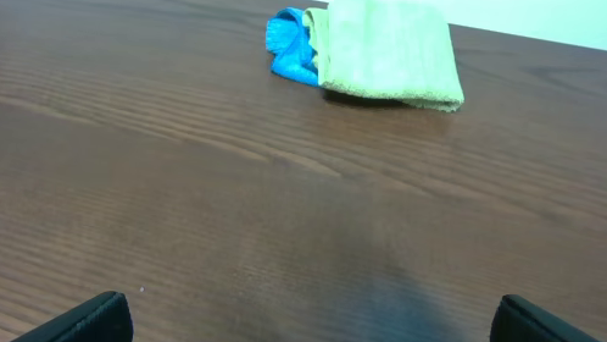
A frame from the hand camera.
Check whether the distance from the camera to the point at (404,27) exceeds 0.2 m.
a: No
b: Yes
b
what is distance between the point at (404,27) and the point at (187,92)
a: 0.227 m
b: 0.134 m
a
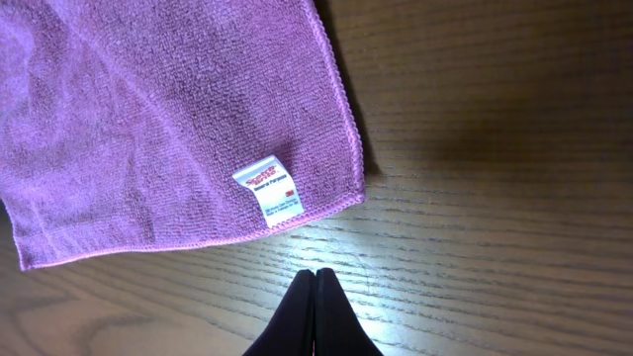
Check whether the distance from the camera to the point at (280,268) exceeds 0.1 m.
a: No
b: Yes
b
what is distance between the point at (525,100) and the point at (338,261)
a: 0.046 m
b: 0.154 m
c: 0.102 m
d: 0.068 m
c
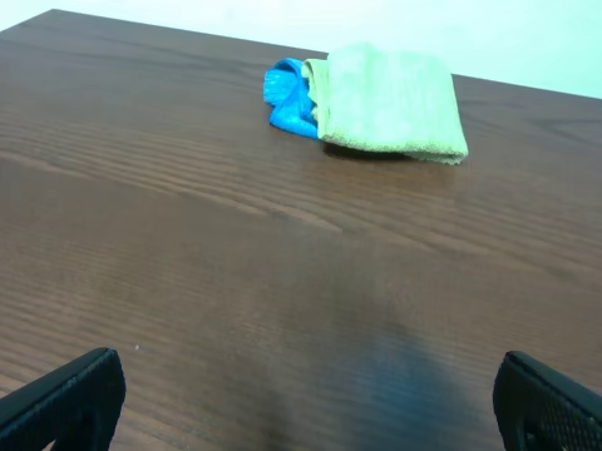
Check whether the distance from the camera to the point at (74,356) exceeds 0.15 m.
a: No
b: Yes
b
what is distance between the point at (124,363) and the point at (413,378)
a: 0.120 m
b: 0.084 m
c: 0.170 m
c
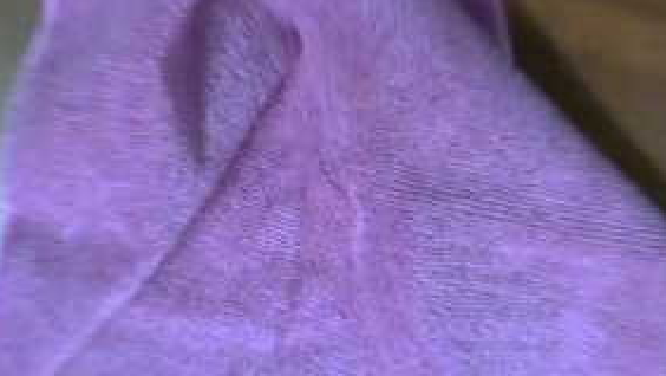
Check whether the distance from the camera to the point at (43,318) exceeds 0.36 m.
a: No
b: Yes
a
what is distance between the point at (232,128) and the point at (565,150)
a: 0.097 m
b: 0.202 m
a
